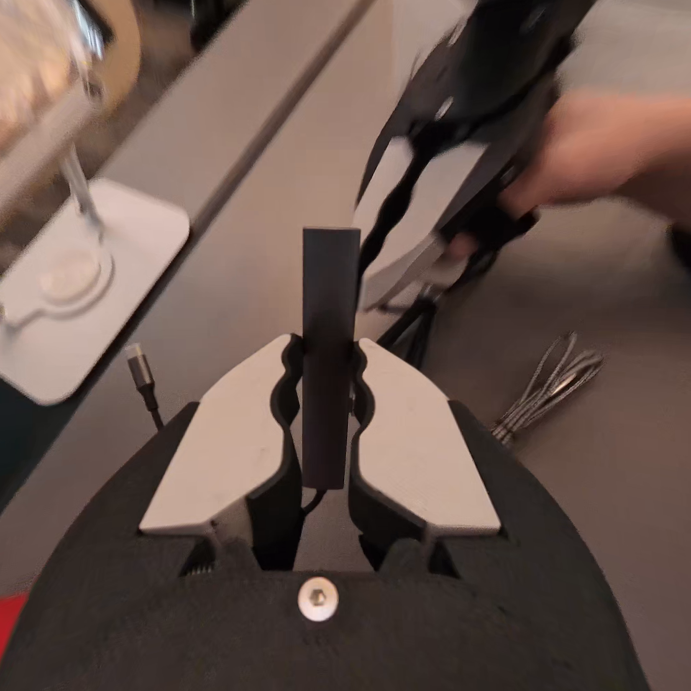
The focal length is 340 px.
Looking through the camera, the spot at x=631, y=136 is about 173 millimetres away.
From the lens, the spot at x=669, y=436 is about 237 millimetres away.
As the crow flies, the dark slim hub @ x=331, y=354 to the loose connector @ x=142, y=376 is 85 millimetres.
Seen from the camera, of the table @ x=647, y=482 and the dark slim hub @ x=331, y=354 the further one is the table.
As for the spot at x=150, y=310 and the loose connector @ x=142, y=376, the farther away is the spot at x=150, y=310.
